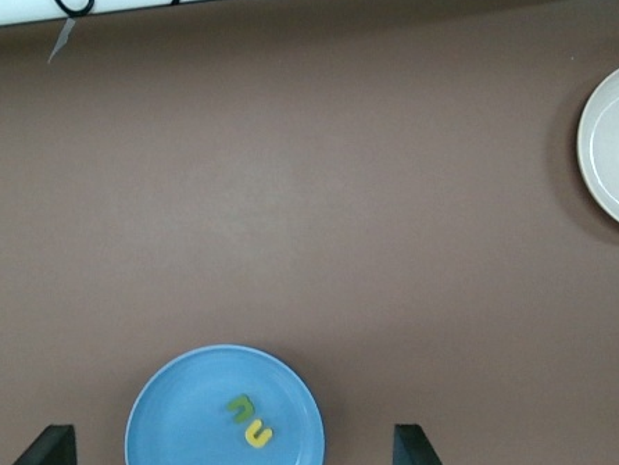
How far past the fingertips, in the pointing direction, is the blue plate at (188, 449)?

36.9 cm

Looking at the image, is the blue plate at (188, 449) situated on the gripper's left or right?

left

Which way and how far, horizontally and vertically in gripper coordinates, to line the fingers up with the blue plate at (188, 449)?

7.5 cm left, 19.3 cm down

